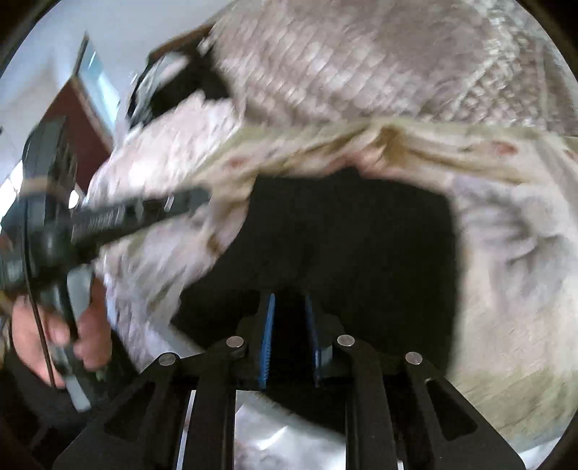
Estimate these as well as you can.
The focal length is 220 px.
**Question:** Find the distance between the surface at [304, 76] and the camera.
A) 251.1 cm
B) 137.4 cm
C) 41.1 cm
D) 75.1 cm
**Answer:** C

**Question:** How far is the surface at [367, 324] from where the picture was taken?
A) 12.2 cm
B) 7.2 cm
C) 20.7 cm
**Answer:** A

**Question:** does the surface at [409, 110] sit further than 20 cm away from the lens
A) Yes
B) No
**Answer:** A

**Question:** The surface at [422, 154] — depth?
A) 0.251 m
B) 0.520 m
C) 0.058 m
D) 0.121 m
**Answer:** A

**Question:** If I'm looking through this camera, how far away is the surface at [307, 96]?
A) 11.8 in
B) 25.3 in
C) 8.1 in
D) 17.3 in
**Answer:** D

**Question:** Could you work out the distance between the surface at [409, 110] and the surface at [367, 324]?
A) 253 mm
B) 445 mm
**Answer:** B

